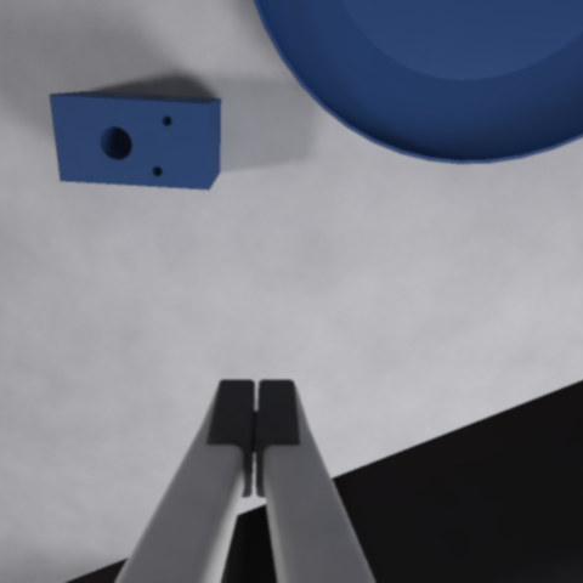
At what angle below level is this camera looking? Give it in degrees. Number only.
66
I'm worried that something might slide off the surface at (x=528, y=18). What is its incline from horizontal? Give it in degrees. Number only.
0
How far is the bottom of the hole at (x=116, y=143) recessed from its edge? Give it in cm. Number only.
2.7
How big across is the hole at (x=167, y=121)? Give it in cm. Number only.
0.5
